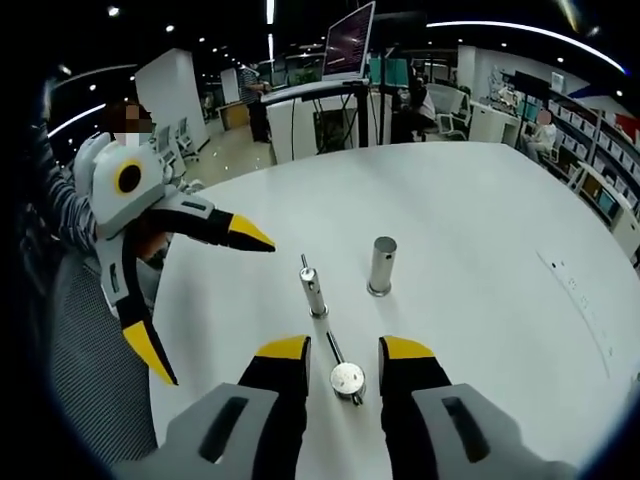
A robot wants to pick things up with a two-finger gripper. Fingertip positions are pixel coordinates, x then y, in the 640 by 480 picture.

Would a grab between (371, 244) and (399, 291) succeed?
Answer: Yes

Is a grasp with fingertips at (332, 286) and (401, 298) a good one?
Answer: No

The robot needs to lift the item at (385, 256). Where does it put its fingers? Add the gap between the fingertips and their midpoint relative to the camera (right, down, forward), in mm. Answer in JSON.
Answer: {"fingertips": [[359, 276], [399, 254]], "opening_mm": 49, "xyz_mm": [46, 20, 196]}

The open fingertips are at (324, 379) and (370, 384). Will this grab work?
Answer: Yes

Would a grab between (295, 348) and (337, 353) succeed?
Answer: No

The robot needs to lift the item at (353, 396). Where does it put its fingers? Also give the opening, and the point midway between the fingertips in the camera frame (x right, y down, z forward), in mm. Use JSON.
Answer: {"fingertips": [[317, 387], [376, 386]], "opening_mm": 41, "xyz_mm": [10, 100, 122]}

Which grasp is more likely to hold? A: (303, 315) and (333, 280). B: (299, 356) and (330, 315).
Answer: A

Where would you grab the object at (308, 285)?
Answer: [[299, 318], [332, 274]]

